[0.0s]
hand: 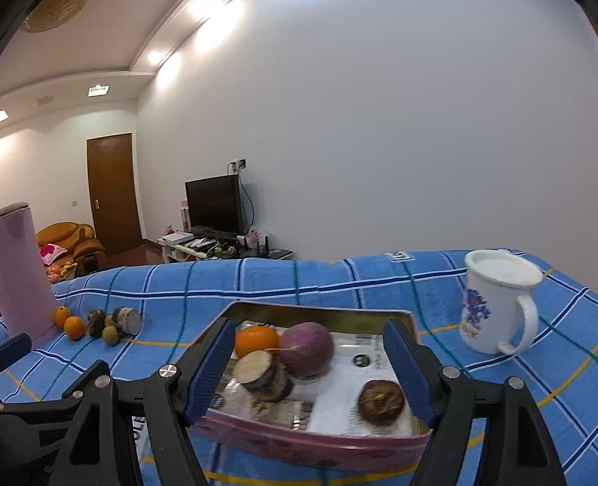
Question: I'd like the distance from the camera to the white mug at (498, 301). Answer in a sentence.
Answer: The white mug at (498, 301) appears at a camera distance of 178 millimetres.

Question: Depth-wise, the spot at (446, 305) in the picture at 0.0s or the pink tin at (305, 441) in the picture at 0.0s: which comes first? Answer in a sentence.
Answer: Comparing the spot at (446, 305) in the picture at 0.0s with the pink tin at (305, 441) in the picture at 0.0s, the nearer to the camera is the pink tin at (305, 441) in the picture at 0.0s.

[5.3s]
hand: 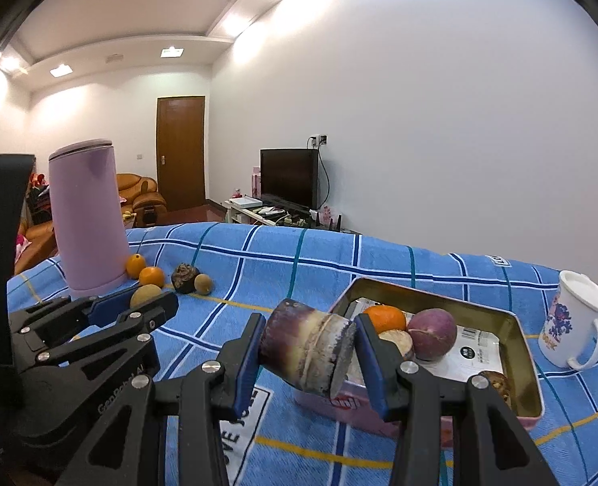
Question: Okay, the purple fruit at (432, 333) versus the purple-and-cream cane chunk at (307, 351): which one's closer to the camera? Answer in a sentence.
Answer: Between the purple fruit at (432, 333) and the purple-and-cream cane chunk at (307, 351), the one more in the foreground is the purple-and-cream cane chunk.

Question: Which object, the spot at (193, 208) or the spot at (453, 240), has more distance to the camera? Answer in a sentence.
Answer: Ranking the spot at (193, 208) and the spot at (453, 240) by depth, the farther comes out as the spot at (193, 208).

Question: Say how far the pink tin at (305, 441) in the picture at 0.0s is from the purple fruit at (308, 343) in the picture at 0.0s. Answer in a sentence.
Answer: distance from the pink tin at (305, 441) in the picture at 0.0s to the purple fruit at (308, 343) in the picture at 0.0s is roughly 92 millimetres

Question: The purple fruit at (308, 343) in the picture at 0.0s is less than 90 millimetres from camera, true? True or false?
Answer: false

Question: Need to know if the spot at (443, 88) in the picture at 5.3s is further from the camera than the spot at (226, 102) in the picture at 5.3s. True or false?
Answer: false

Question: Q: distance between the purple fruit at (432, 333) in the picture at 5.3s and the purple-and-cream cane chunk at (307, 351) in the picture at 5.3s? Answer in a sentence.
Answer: The purple fruit at (432, 333) in the picture at 5.3s and the purple-and-cream cane chunk at (307, 351) in the picture at 5.3s sit about 150 millimetres from each other.

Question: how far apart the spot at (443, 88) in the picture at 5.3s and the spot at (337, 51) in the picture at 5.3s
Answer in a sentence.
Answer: The Euclidean distance from the spot at (443, 88) in the picture at 5.3s to the spot at (337, 51) in the picture at 5.3s measures 919 millimetres.

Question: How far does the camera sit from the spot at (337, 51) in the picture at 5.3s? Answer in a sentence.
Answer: From the lens, the spot at (337, 51) in the picture at 5.3s is about 1427 millimetres away.

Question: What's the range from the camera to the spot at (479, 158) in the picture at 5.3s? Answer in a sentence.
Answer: Looking through the camera, the spot at (479, 158) in the picture at 5.3s is about 903 millimetres away.

